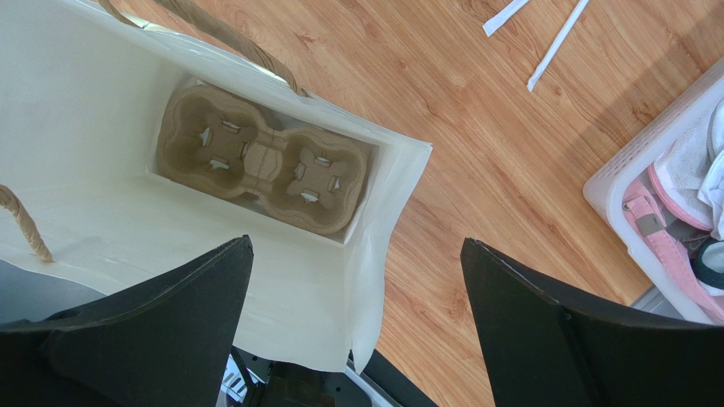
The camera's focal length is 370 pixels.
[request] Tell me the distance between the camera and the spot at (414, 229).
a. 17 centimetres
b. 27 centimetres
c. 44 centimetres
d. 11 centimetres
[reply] c. 44 centimetres
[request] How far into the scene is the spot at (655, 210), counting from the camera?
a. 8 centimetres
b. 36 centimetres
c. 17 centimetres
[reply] b. 36 centimetres
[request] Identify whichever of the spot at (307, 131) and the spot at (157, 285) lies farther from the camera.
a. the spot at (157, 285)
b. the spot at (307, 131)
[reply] b. the spot at (307, 131)
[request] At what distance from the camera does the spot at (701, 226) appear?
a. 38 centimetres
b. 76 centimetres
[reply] a. 38 centimetres
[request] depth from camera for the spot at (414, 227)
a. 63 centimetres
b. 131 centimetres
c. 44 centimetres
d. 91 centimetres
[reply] c. 44 centimetres
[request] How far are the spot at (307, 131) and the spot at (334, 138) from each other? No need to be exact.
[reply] 3 centimetres.
